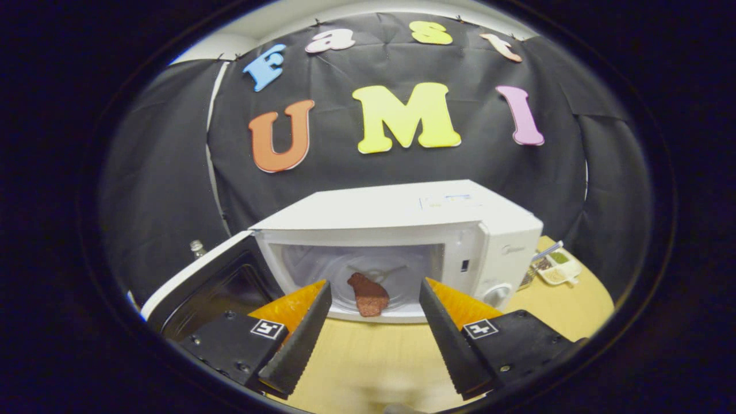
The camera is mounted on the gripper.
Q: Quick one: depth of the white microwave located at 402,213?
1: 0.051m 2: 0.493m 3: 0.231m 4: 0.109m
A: 3
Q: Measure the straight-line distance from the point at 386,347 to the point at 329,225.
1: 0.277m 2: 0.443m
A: 1
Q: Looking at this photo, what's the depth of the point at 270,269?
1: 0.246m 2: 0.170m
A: 1
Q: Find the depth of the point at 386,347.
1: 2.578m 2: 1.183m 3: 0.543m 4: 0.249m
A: 4
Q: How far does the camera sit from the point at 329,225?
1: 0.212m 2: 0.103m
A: 1
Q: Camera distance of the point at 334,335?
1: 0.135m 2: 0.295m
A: 2
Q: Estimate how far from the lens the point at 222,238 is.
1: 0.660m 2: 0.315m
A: 1
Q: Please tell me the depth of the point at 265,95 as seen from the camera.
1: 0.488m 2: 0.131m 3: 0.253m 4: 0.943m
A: 1
